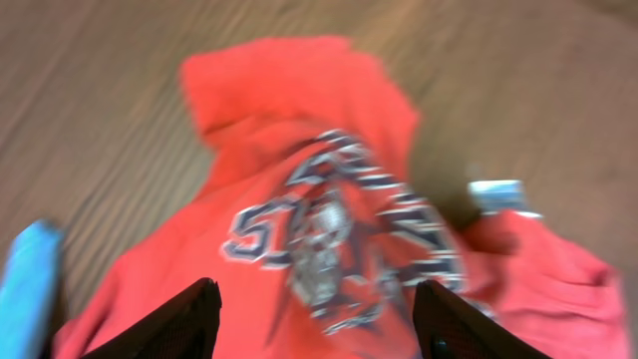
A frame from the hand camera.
Looking at this frame, how far are the fingertips from the blue fabric seen at (x=30, y=280)?
Options: 26.5cm | 6.4cm | 3.1cm | 13.0cm
26.5cm

